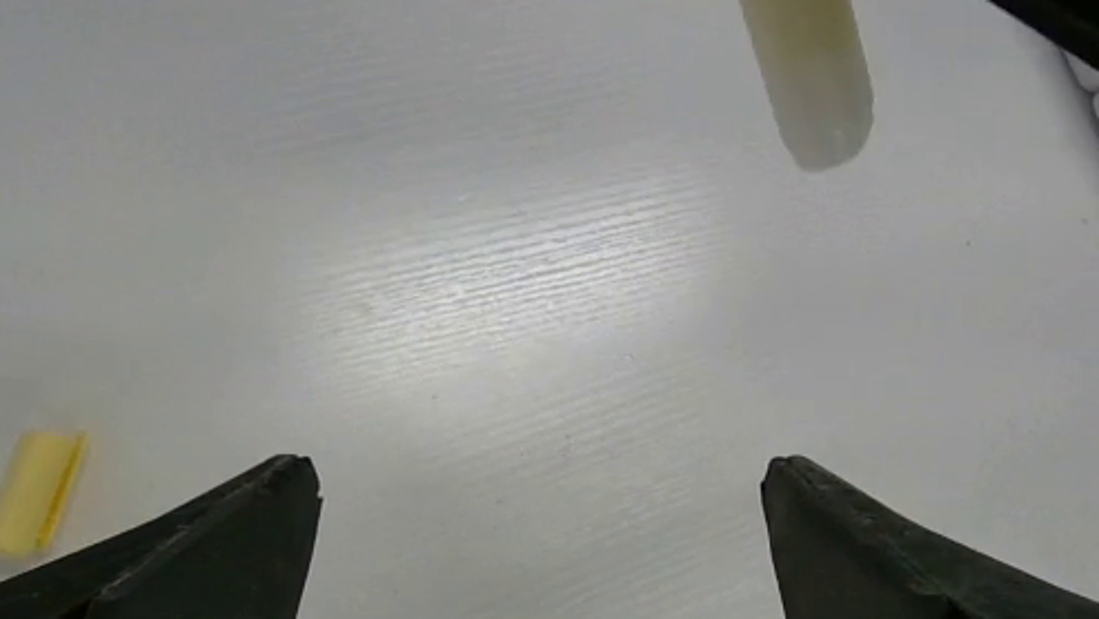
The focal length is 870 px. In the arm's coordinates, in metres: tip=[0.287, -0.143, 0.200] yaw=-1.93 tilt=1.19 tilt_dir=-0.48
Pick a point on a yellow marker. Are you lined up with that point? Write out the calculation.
Yellow marker: pixel (43, 470)
Spot straight below the gripper: (414, 558)
Gap right in the picture ≈ -0.121 m
Gap up in the picture ≈ 0.024 m
Picture right, in the arm's axes = (cos(yaw), sin(yaw)) = (cos(-1.93), sin(-1.93)) = (-0.352, -0.936)
Picture up, in the arm's axes = (-sin(yaw), cos(yaw)) = (0.936, -0.352)
Move = gap right × picture right + gap up × picture up = -0.121 × (-0.352, -0.936) + 0.024 × (0.936, -0.352) = (0.065, 0.105) m
Goal = tip + move = (0.287, -0.143) + (0.065, 0.105) = (0.352, -0.038) m
Distance to move = √(0.065² + 0.105²) = 0.123 m
Lined up (within 0.02 m)? 0.123 ≥ 0.02, so no
